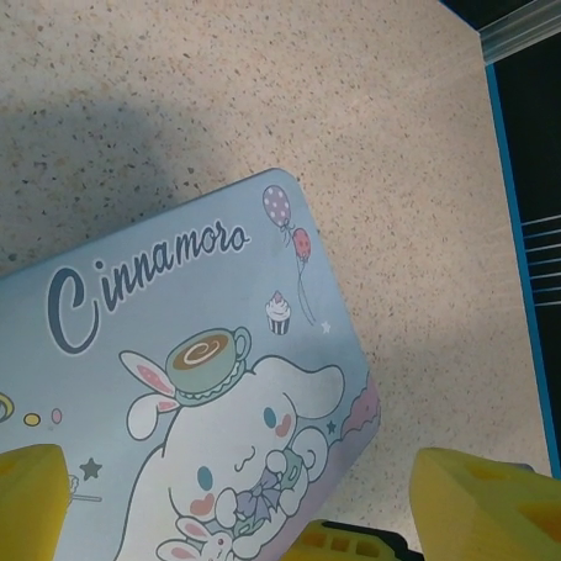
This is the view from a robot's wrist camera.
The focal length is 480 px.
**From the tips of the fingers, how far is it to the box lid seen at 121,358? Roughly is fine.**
Roughly 2 in.

